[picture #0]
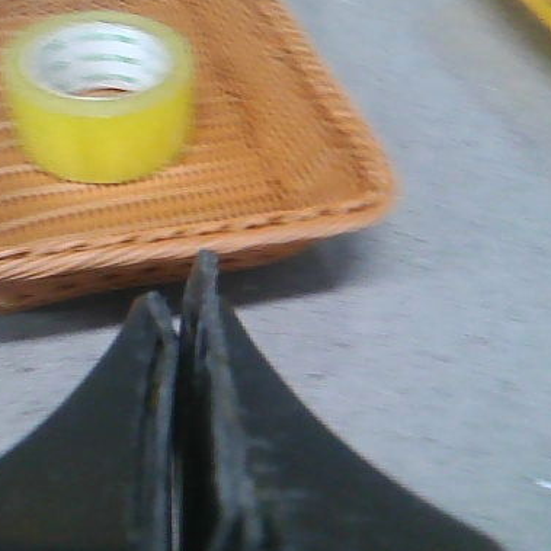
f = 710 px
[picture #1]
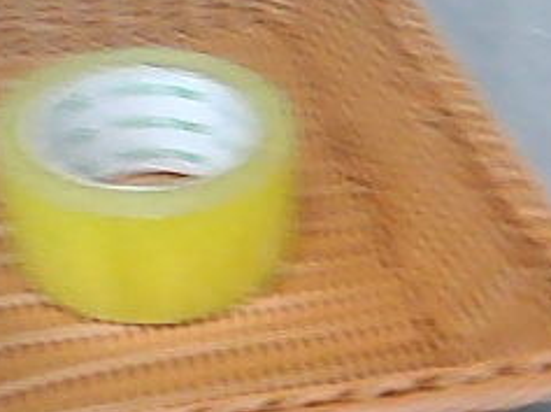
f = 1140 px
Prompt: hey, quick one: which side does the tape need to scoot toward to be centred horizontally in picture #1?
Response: Right

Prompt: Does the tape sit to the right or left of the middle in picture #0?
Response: Left

